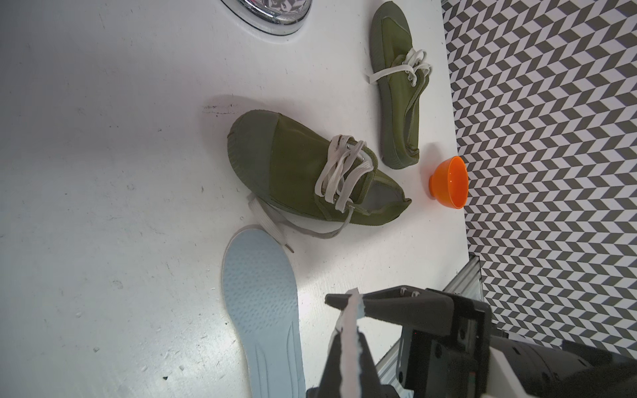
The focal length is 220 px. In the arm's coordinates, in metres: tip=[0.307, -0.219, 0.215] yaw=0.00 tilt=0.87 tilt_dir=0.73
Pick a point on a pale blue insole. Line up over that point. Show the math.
Pale blue insole: pixel (350, 330)
Going straight down, the gripper lands at: (215, 270)
Error right in the image ≈ 0.000 m
Error up in the image ≈ 0.004 m
Image right, in the arm's axes = (cos(yaw), sin(yaw)) = (cos(0.00), sin(0.00)) = (1.000, 0.000)
Image up, in the arm's axes = (-sin(yaw), cos(yaw)) = (0.000, 1.000)
Move = error right × image right + error up × image up = 0.000 × (1.000, 0.000) + 0.004 × (0.000, 1.000) = (0.000, 0.004) m
Goal = tip + move = (0.307, -0.219) + (0.000, 0.004) = (0.307, -0.215) m
Length of the move = √(0.000² + 0.004²) = 0.004 m
Lined up before the move (within 0.02 m)? 0.004 < 0.02, so yes
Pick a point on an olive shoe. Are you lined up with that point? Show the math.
Olive shoe: pixel (302, 173)
Going straight down, the gripper lands at: (215, 270)
Error right in the image ≈ 0.065 m
Error up in the image ≈ 0.094 m
Image right, in the arm's axes = (cos(yaw), sin(yaw)) = (cos(0.00), sin(0.00)) = (1.000, 0.000)
Image up, in the arm's axes = (-sin(yaw), cos(yaw)) = (0.000, 1.000)
Move = error right × image right + error up × image up = 0.065 × (1.000, 0.000) + 0.094 × (0.000, 1.000) = (0.065, 0.094) m
Goal = tip + move = (0.307, -0.219) + (0.065, 0.094) = (0.372, -0.125) m
Length of the move = √(0.065² + 0.094²) = 0.114 m
Lined up (within 0.02 m)? 0.114 ≥ 0.02, so no
